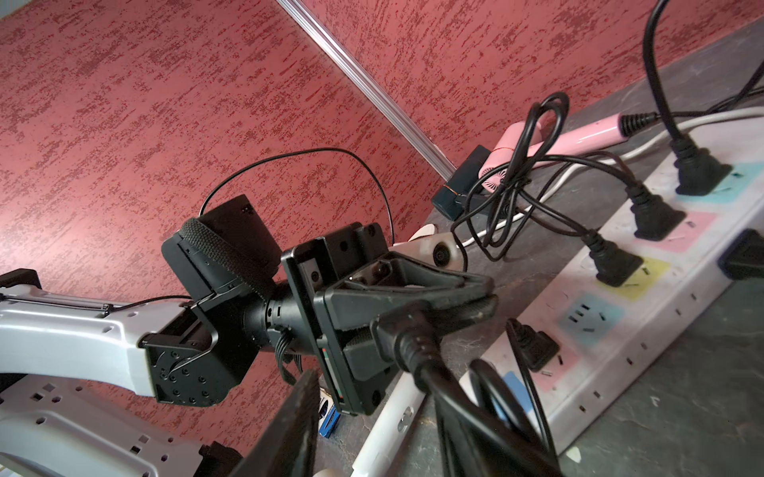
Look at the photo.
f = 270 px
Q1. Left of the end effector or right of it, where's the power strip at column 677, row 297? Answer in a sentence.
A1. To bring the tool in line with the power strip at column 677, row 297, nudge it right.

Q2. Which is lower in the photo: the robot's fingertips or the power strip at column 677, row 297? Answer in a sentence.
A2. The robot's fingertips are lower in the photo.

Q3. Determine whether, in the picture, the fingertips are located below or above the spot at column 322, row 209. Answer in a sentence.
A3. The fingertips appear below the spot at column 322, row 209 in the picture.

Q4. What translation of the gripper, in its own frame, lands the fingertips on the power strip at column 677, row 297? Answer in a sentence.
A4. Move the gripper 19.0 centimetres right, 2.2 centimetres down and 7.4 centimetres forward.

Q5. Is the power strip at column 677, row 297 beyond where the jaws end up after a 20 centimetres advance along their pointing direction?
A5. No.

